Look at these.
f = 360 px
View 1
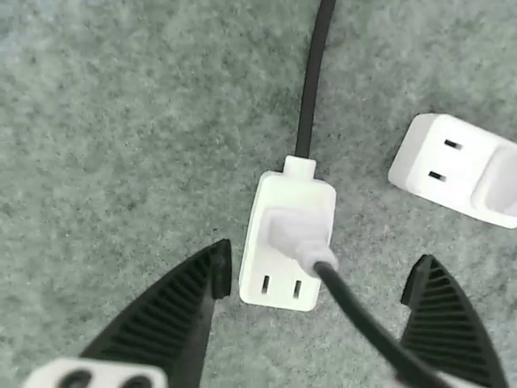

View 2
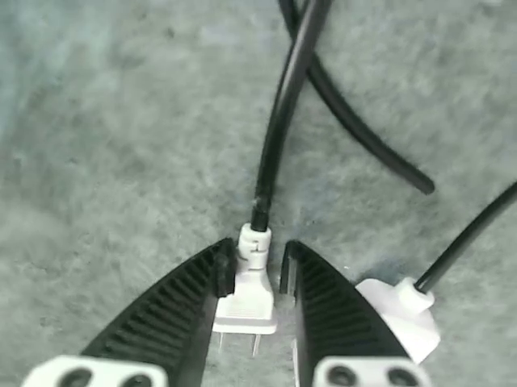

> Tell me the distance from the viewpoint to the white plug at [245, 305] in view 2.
12.2 cm
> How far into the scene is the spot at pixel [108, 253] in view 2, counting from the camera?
12.2 cm
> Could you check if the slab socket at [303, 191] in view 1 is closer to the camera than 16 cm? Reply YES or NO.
YES
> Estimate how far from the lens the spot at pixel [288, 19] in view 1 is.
13.4 cm
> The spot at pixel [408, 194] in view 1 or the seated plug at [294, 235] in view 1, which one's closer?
the seated plug at [294, 235] in view 1
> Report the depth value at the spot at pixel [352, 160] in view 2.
10.4 cm
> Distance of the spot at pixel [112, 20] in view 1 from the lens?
13.2 cm
